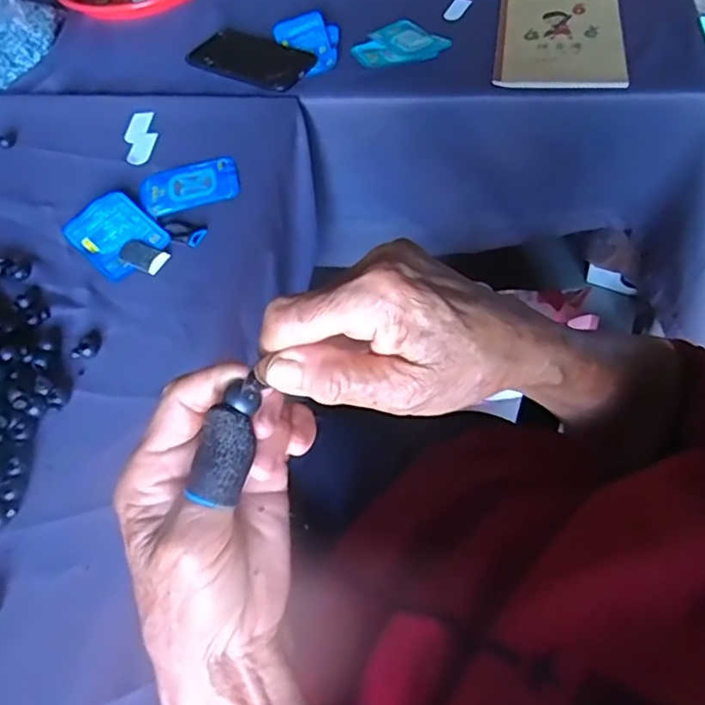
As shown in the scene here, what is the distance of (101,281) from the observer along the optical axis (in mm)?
576

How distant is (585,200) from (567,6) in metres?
0.248

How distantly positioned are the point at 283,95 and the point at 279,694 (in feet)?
1.942

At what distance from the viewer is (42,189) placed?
2.143 feet

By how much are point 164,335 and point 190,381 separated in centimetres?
28.3

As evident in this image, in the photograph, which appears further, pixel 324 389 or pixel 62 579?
pixel 62 579

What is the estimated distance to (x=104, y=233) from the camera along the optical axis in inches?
23.63

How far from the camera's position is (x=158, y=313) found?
547 millimetres

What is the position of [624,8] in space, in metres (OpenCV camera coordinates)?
(0.325, -0.411, 0.666)

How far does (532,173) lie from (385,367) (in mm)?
595

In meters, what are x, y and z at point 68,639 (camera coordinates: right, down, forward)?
(-0.170, 0.169, 0.433)

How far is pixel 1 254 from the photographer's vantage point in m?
0.605

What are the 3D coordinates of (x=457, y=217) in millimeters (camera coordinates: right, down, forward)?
(147, -190, 839)

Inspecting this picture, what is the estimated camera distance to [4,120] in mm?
727

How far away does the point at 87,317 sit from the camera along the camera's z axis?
556mm

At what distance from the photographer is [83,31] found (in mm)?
822

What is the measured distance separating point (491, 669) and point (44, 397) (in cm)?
38.4

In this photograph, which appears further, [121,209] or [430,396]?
[121,209]

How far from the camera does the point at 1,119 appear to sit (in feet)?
2.389

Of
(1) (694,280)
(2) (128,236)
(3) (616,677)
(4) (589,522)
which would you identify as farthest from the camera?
(1) (694,280)

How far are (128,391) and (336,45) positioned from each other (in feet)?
1.570

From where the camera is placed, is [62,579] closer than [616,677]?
No

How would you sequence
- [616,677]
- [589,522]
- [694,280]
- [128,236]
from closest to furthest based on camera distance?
[616,677], [589,522], [128,236], [694,280]
